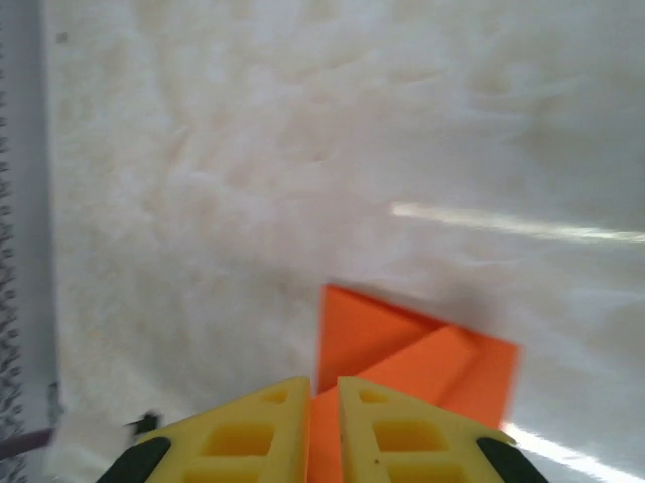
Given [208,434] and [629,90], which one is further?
[629,90]

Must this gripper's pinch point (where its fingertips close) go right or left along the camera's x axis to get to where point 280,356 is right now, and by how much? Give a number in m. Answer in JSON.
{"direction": "left", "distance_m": 0.025}

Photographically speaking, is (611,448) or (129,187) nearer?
(611,448)

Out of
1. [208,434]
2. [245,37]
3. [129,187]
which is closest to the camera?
[208,434]

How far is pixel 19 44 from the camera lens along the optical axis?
1.626ft

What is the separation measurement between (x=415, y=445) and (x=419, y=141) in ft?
0.40

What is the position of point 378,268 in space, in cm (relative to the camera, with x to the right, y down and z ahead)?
(2.5, 1.0, 18.0)

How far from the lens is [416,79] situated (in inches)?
6.32

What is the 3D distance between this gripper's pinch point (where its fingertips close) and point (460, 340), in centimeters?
8.0

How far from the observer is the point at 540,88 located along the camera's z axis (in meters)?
0.13

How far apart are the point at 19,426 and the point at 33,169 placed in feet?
1.23

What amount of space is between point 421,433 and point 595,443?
0.10m

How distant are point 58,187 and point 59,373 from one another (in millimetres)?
260

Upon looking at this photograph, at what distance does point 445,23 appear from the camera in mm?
151

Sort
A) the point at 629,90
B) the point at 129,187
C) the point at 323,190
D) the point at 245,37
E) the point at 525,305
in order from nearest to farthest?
the point at 629,90 → the point at 525,305 → the point at 323,190 → the point at 245,37 → the point at 129,187

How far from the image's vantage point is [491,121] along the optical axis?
14.3 centimetres

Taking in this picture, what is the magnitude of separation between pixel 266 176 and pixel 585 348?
170mm

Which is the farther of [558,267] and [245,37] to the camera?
[245,37]

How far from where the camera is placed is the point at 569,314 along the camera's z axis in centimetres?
13.0

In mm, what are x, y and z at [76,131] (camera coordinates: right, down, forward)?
(-272, -126, 432)

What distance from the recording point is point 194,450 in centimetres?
6.0

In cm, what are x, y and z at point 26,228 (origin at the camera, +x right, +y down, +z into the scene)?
(-40.6, -2.3, 53.7)

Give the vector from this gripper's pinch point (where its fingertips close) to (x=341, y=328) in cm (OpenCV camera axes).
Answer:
(0.8, 0.6, 10.2)

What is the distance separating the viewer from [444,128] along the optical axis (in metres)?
0.15

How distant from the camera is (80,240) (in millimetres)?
448

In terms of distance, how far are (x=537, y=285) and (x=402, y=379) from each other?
67 millimetres

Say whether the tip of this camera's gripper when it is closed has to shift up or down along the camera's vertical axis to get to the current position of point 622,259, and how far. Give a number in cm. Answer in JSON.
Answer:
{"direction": "up", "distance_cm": 3.1}
